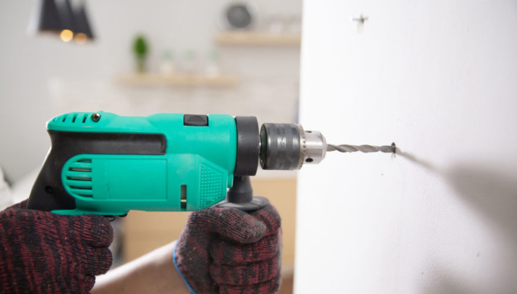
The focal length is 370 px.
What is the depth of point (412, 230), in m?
0.310
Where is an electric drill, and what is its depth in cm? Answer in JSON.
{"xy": [161, 160], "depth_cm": 34.5}
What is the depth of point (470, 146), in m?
0.259
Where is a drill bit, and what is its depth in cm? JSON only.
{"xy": [361, 148], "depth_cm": 33.7}
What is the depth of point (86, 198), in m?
0.347
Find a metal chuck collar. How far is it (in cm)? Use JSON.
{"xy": [289, 146], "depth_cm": 34.5}
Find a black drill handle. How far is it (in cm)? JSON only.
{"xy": [242, 196], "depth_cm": 39.7}
